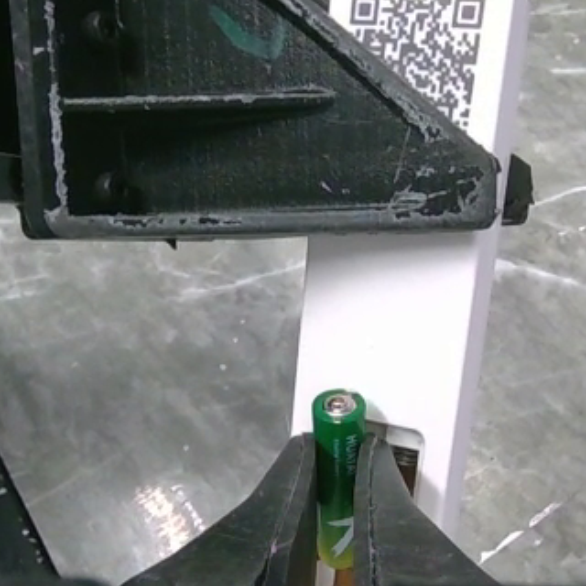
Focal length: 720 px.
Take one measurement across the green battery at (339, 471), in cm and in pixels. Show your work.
Real span ≈ 3.7 cm
Edge pixels: (339, 390), (339, 568)
Span in pixels = 568 - 390 = 178 px
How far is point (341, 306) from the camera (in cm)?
14.4
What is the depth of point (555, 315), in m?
0.362
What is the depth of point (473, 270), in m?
0.134
